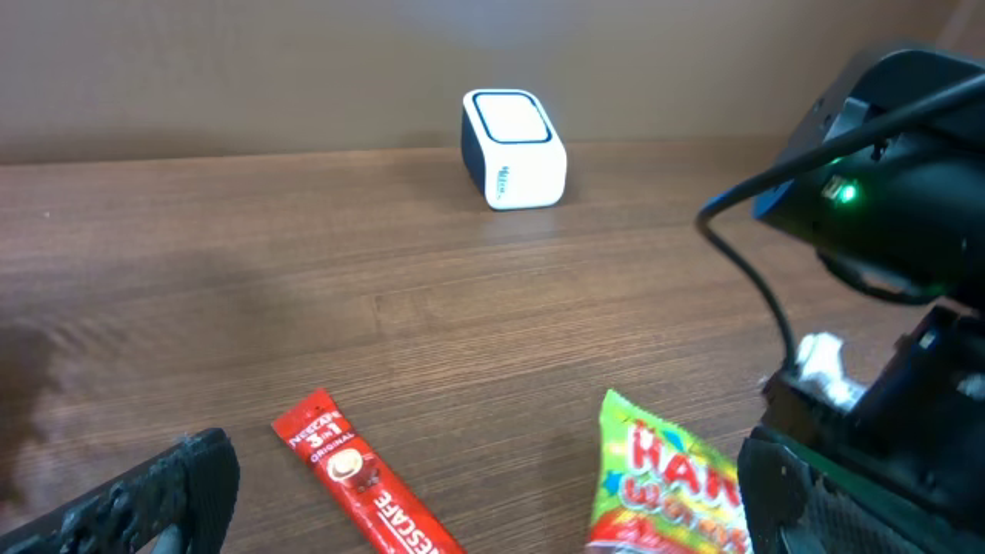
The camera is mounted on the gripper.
(1) How far apart are the jaw tips and the colourful candy bag at (668, 500)? (in centimeters) Round it. Leave out the unit.
Solution: 19
(2) How far apart are the jaw tips and the red sachet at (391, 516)? (in centimeters) Round it. Leave out the unit.
Solution: 17
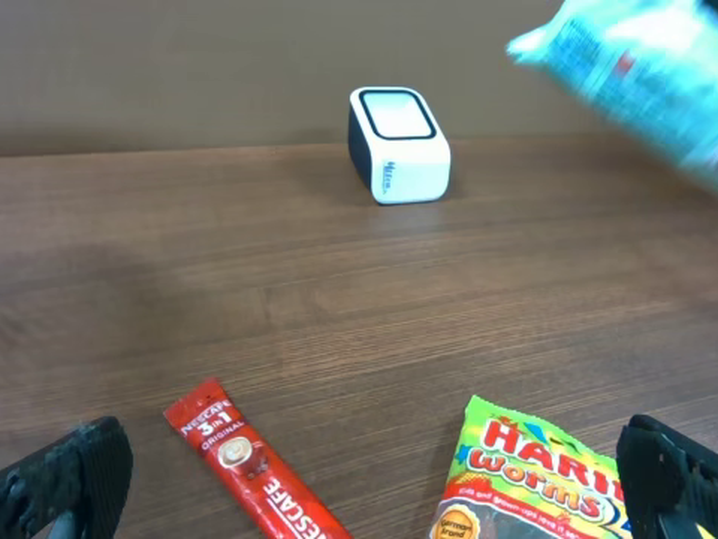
(3) How far apart are the jaw tips and the colourful candy bag at (533, 488)? (in centimeters) Round it. Leave out the unit.
Solution: 18
(4) How far apart are the jaw tips and the red sachet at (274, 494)? (in centimeters) Round it. Leave out the unit.
Solution: 17
